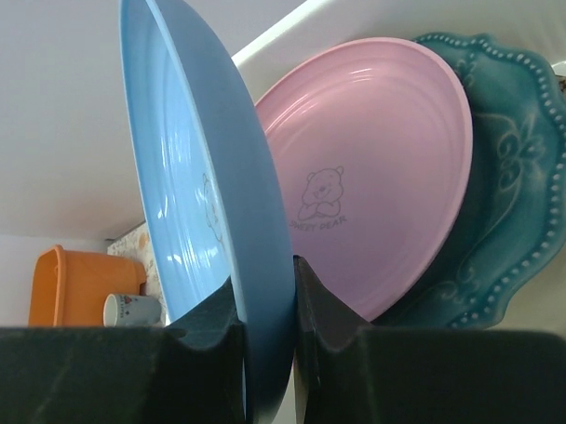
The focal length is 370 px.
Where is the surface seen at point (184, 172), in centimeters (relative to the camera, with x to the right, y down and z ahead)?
(-6.3, -2.5, 23.6)

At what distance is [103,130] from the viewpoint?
0.456m

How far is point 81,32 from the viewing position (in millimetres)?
304

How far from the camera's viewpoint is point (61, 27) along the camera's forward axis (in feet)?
0.972

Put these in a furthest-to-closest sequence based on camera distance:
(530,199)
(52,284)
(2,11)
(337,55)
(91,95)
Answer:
(52,284)
(91,95)
(2,11)
(337,55)
(530,199)

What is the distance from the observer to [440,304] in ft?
0.503

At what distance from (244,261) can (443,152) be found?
0.468ft

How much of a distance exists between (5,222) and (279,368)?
0.894 m

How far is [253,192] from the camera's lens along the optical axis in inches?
3.61

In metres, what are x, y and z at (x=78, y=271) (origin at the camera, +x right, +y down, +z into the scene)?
(-0.375, 0.110, 0.660)

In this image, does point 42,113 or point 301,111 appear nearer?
point 301,111

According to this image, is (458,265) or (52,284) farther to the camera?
(52,284)

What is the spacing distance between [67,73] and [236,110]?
13.27 inches

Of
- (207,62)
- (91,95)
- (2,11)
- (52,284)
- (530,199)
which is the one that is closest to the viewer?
(207,62)

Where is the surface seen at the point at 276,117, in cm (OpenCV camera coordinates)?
(-0.6, -7.6, 29.5)

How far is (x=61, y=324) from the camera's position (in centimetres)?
61.6

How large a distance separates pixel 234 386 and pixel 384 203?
172mm

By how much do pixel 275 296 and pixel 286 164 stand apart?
0.203m

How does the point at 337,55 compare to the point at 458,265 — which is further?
the point at 337,55

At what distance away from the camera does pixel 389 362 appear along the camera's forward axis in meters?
0.032

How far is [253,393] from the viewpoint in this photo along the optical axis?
0.089m

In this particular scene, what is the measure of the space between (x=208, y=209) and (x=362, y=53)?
0.462 ft

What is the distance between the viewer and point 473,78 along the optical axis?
7.32 inches
